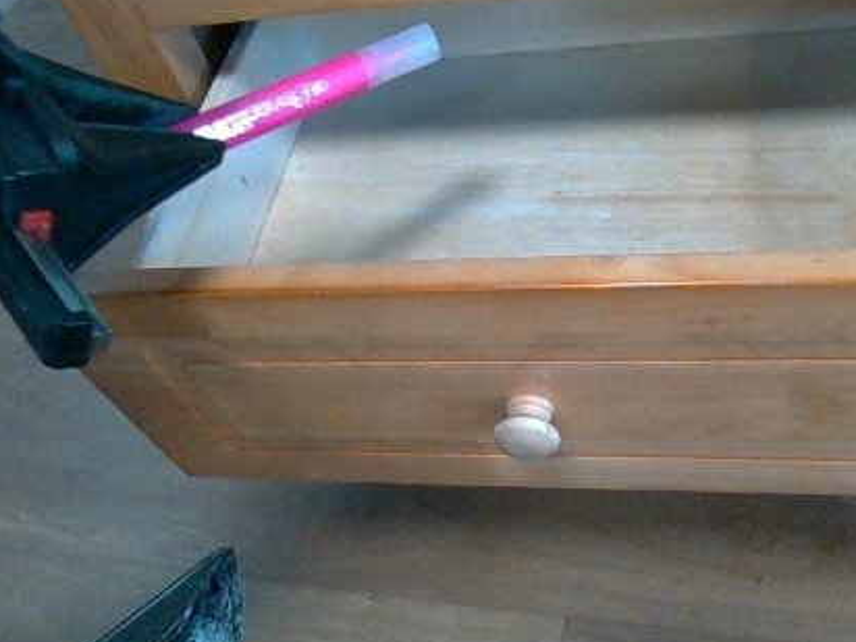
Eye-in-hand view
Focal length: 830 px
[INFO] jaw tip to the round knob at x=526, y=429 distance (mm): 198
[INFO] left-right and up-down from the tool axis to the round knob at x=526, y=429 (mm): right by 3 and down by 94
